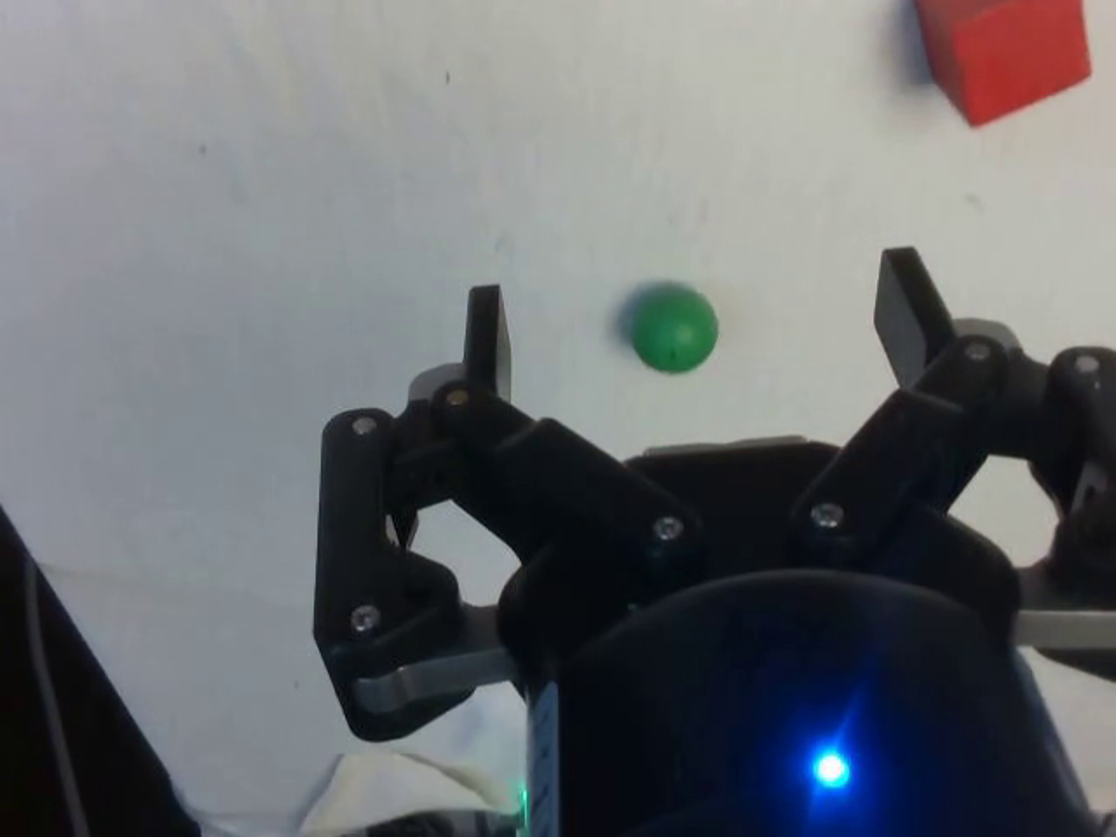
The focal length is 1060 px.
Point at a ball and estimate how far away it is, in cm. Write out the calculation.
Position in the image: (672, 330)
Endpoints: (674, 286), (674, 372)
Size in pixels = 372 - 286 = 86 px
True size: about 4.1 cm
Distance from the camera = focal length * true size / size in pixels = 1060 * 4.1 / 86 = 50.5 cm
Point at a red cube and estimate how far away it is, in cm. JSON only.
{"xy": [1007, 53], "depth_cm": 41.5}
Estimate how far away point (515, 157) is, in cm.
48.1
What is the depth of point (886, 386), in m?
0.588
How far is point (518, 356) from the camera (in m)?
0.557
